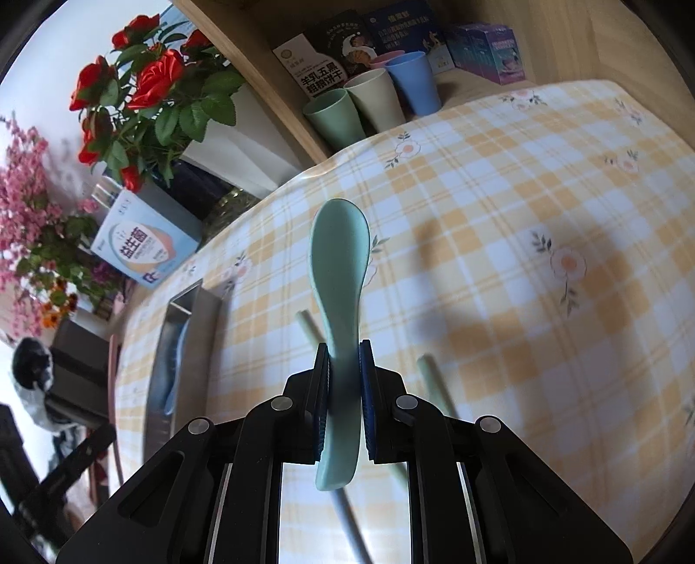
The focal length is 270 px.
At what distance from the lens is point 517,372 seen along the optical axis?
13.1 centimetres

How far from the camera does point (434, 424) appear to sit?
65 mm

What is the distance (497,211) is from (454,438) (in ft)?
0.624

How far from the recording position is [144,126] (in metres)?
0.213

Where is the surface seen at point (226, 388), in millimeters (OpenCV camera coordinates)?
(-121, 105, 246)

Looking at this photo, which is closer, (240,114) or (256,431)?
(256,431)

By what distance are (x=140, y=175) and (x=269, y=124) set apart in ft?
0.718

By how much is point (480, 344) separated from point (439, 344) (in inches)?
1.09

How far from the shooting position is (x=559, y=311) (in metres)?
0.131

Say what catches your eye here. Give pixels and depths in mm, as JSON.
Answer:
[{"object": "mint-green plastic spoon", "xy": [341, 269], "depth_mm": 131}, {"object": "card", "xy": [319, 73], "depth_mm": 384}]

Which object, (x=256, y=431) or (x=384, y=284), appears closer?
(x=256, y=431)

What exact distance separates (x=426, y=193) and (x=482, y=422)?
0.223 m

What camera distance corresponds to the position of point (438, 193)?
232mm

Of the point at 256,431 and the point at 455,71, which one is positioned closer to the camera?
the point at 256,431

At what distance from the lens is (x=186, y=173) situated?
1.697 ft

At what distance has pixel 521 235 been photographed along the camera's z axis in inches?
6.65

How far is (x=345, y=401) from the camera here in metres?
0.102

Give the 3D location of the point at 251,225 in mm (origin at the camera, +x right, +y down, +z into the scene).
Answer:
(-137, -93, 378)
